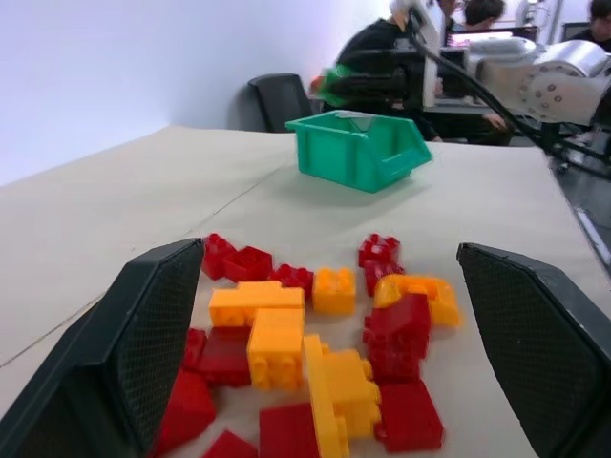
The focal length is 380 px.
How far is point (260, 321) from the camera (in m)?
0.234
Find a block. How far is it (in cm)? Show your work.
Location: (232, 307)
Opposite edges: (210, 314), (300, 288)
Size in the image = √((300 - 210)² + (314 - 288)²) = 94 px
Real size ≈ 6.3 cm
Depth = focal length × real size / size in the image = 380 × 6.3 / 94 = 25.5 cm
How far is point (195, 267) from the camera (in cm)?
9.5
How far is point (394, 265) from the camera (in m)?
0.323
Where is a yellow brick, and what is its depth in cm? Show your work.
Location: (334, 293)
Opposite edges: (313, 291), (355, 291)
Size in the image = 355 - 313 = 42 px
Real size ≈ 3.1 cm
Depth = focal length × real size / size in the image = 380 × 3.1 / 42 = 28.0 cm
